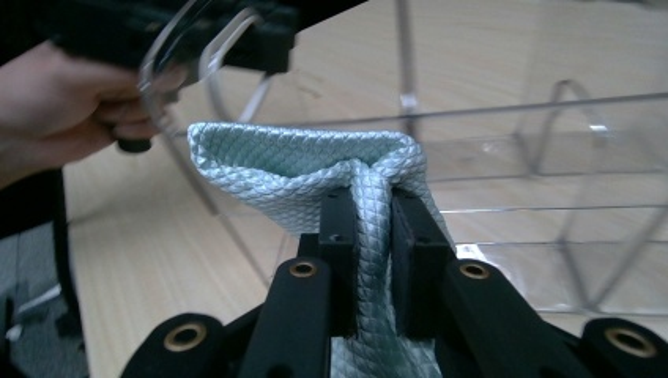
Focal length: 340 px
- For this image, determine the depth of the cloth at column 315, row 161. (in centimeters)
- The cloth at column 315, row 161 sits about 11.2cm away.
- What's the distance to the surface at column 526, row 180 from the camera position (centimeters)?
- Close to 23.4cm.
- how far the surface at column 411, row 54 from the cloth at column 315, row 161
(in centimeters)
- Somewhere around 34.4cm.
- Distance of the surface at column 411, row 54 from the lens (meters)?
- 0.405m.
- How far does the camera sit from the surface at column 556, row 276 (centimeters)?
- Depth: 18.2cm.
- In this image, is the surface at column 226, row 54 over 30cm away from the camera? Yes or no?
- no
